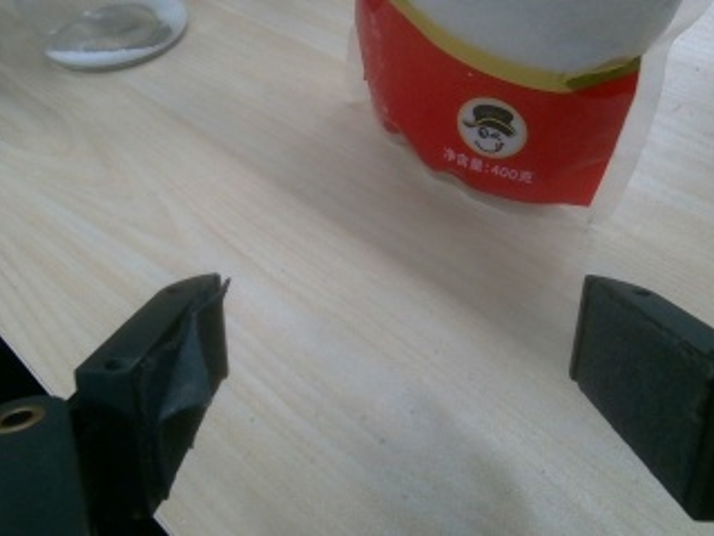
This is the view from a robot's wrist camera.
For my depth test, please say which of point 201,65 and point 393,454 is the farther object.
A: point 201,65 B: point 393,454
A
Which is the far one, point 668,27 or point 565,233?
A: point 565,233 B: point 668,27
A
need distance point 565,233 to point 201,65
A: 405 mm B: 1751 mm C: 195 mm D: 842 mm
C
